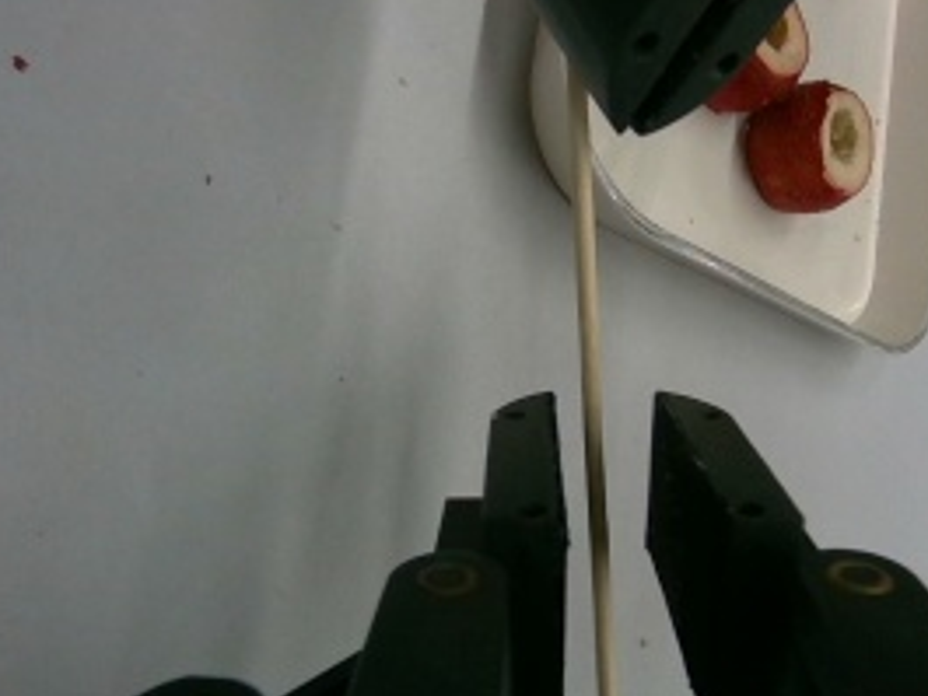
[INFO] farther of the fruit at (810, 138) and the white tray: the white tray
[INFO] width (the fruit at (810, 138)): 3.3 cm
